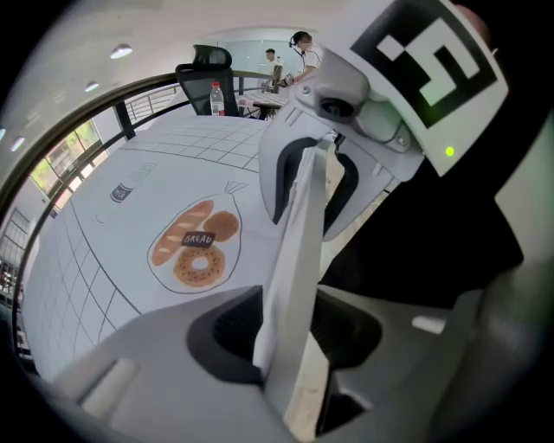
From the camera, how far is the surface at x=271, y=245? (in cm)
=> Along the camera's viewing axis, the surface at x=271, y=245 is 17.7 cm out.
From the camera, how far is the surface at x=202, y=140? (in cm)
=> Along the camera's viewing axis, the surface at x=202, y=140 is 32.0 cm out.
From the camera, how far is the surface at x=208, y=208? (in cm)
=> Along the camera's viewing axis, the surface at x=208, y=208 is 19.4 cm out.
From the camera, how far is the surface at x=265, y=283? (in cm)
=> Along the camera's viewing axis, the surface at x=265, y=283 is 14.8 cm out.
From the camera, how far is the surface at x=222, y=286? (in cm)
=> Along the camera's viewing axis, the surface at x=222, y=286 is 13.7 cm out.
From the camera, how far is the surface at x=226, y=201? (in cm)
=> Along the camera's viewing axis, the surface at x=226, y=201 is 20.7 cm out.
